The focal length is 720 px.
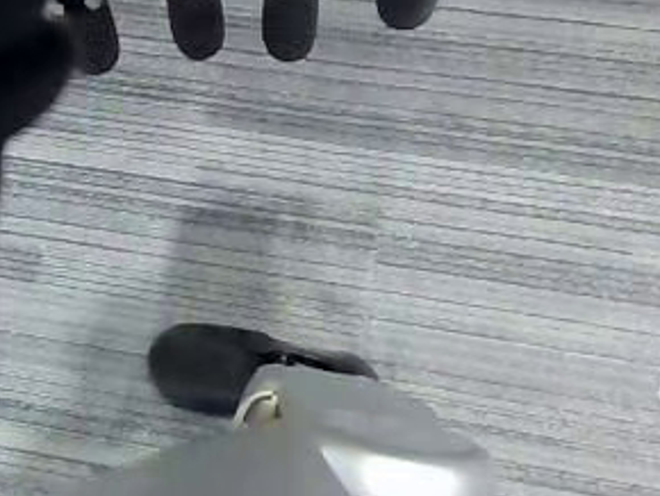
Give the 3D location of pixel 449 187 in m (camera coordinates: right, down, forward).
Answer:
(0.091, -0.049, 0.589)

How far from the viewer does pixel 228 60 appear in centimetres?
57.9

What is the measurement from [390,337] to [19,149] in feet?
1.091

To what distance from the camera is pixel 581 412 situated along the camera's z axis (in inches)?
22.99

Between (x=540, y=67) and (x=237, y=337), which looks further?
(x=540, y=67)

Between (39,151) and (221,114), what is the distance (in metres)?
0.153

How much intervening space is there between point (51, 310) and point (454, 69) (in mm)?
376

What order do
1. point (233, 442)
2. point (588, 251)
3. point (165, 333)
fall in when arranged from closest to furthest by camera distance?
point (233, 442), point (165, 333), point (588, 251)

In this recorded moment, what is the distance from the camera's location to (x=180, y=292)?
556 mm

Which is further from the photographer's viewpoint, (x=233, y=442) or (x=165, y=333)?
(x=165, y=333)

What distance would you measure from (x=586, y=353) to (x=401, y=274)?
144mm

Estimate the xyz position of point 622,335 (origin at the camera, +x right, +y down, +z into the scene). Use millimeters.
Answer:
(211, 62, 592)

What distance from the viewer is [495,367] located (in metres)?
0.580

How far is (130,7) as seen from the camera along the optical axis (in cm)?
57.5

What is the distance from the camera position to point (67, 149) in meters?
0.556

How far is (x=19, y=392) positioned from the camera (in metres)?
0.532

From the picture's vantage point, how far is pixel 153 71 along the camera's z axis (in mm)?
570

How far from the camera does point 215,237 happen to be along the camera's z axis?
1.844 ft

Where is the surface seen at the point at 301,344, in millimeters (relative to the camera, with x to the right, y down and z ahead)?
(-23, 74, 564)

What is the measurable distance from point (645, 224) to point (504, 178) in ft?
0.352

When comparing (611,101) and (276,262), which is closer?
(276,262)

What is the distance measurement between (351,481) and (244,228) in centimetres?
31.0

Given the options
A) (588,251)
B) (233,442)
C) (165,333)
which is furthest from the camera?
(588,251)
